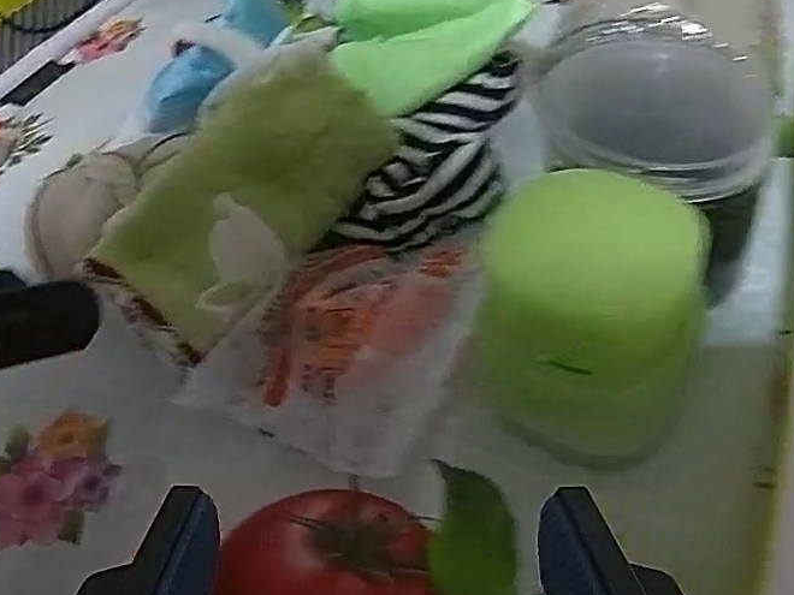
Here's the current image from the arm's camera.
Input: Is the green lid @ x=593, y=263 narrow enough to fit in a gripper that opens to 2.8 cm? Reply YES or NO.
Output: NO
Input: With the green lid as the goal, is the required motion of the striped black-and-white cloth @ x=439, y=182 to the left or to the right in the image?
Output: Right
Input: To reach the green cloth @ x=420, y=24, does the green lid need to go left or right, judging by the image?
Output: Left
Input: With respect to the green lid, where is the striped black-and-white cloth @ x=439, y=182 in depth from the camera: farther or closer?
Output: Farther
